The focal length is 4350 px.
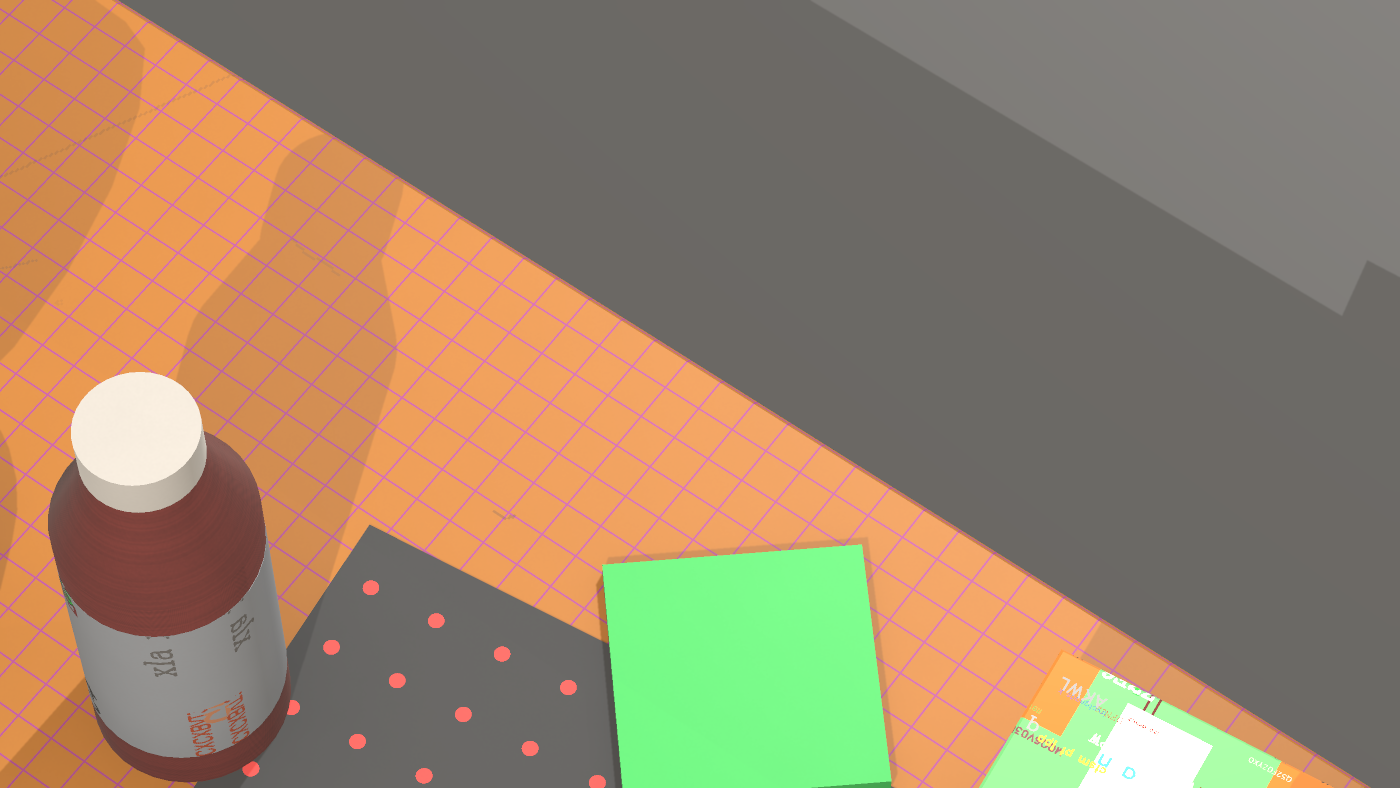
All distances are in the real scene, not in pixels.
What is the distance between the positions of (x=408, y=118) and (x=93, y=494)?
821 millimetres

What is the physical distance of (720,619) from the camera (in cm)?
112.6

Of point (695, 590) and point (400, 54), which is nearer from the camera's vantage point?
point (695, 590)

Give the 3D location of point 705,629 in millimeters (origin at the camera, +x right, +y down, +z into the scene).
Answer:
(1, 61, 1124)

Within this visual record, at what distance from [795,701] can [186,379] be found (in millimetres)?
189

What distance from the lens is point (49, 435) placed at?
1157mm

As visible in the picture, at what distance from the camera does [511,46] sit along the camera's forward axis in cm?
170.7

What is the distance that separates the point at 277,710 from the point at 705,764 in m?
0.110

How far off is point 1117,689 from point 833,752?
9.7 cm

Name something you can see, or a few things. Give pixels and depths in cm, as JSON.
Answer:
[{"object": "bottle", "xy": [169, 583], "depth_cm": 101.9}]

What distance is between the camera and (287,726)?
3.656 feet

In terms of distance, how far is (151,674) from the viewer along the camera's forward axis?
41.43 inches

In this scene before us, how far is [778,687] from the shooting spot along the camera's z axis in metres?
1.116

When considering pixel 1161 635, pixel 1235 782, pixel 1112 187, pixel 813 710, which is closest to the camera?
pixel 1235 782

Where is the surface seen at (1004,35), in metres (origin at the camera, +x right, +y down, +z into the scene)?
(0.103, -0.122, 1.477)

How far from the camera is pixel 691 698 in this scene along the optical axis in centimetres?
111.5

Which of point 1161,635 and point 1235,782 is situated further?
point 1161,635

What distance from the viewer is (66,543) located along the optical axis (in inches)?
40.30
